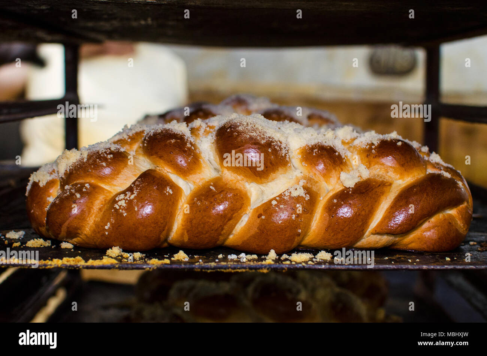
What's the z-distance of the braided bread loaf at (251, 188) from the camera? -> Seen from the camera, the braided bread loaf at (251, 188) lies at a depth of 46 centimetres.
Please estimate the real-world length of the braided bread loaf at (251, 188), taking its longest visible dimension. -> Physically, the braided bread loaf at (251, 188) is about 35 centimetres in length.
